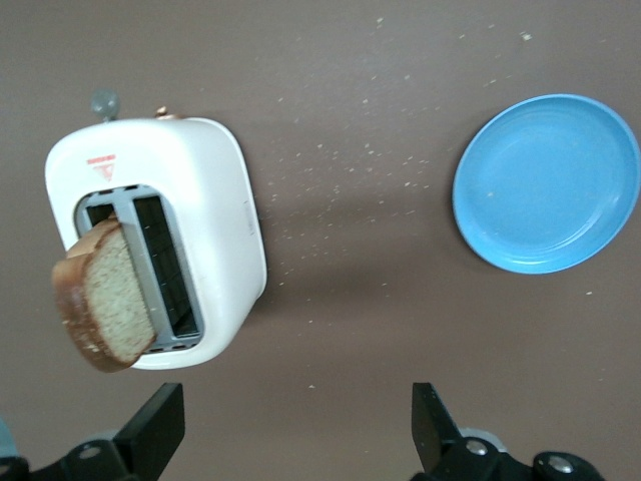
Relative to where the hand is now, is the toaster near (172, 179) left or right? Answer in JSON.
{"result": "left"}
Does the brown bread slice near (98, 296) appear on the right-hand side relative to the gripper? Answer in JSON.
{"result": false}
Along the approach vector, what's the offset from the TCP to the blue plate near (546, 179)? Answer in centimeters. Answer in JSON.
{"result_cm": 28.5}
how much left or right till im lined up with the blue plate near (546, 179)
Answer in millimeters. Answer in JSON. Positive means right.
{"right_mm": 263}
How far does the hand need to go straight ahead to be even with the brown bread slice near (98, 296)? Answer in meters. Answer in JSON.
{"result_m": 0.116}
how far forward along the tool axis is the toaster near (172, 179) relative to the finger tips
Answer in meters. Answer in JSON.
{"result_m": 0.149}
